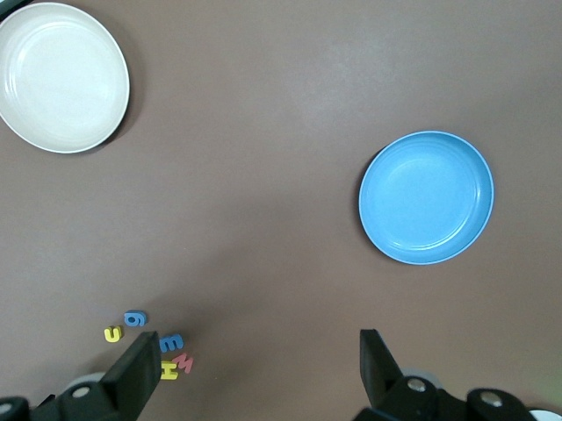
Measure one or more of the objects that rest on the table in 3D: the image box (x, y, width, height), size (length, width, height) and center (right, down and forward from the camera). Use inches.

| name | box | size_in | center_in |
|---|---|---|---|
| blue plate | [359, 131, 135, 134] | [7.6, 7.5, 0.8] | [8.4, -0.7, 19.9] |

